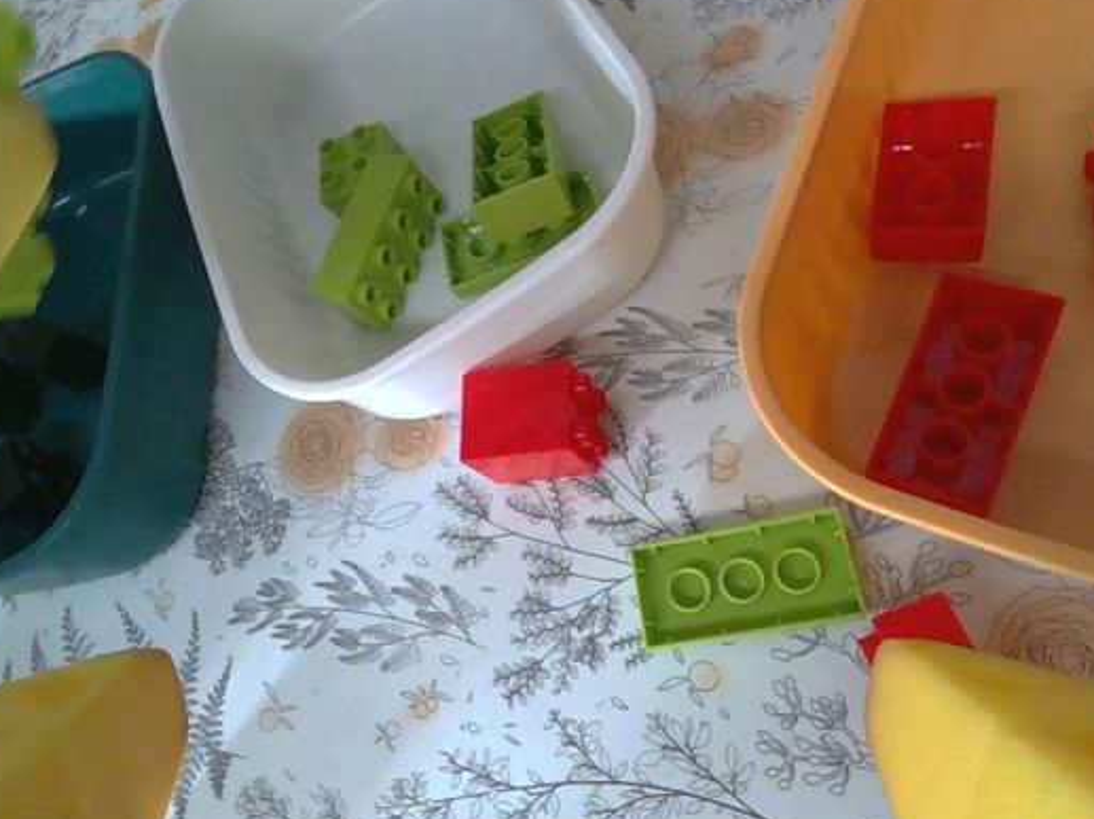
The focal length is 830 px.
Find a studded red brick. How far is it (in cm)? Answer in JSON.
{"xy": [532, 422], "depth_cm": 26.8}
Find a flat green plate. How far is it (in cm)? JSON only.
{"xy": [748, 578], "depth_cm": 24.4}
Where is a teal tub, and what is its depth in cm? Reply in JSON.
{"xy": [151, 375], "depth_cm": 32.1}
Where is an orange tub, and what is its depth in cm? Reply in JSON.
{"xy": [828, 269], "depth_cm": 25.2}
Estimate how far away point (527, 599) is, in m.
0.280
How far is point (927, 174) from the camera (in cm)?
25.1
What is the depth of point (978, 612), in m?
0.227
